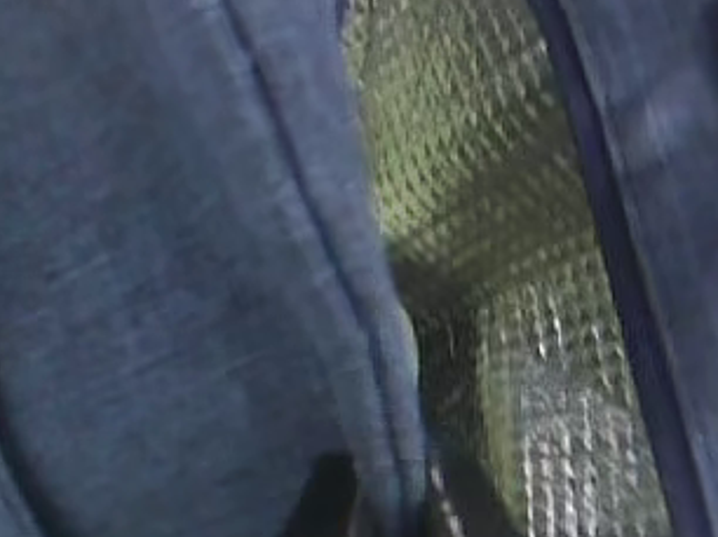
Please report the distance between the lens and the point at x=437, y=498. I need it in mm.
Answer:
104
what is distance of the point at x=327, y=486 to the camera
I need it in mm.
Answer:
106
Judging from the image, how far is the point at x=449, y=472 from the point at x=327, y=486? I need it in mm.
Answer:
12
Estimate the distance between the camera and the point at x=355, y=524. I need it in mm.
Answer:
98
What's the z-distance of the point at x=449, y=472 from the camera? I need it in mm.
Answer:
110
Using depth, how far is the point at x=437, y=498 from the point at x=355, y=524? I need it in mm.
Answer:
10
